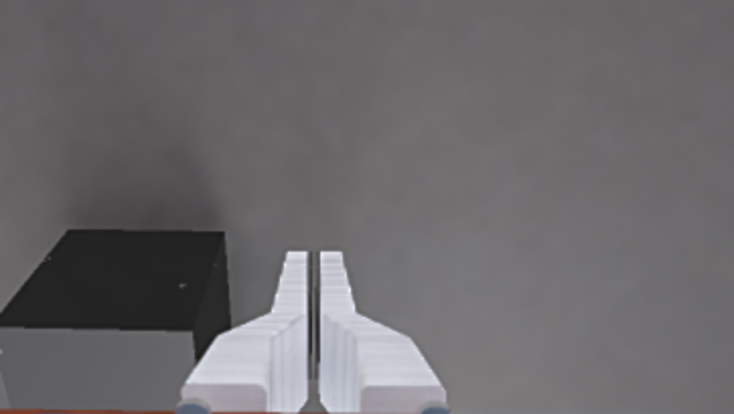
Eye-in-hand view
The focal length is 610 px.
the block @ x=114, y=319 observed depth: 115 millimeters
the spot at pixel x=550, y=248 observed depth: 156 millimeters
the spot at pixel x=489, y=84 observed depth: 136 millimeters
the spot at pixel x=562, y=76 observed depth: 137 millimeters
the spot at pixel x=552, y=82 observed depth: 137 millimeters
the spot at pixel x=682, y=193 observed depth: 151 millimeters
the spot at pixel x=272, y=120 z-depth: 137 millimeters
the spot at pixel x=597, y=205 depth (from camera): 151 millimeters
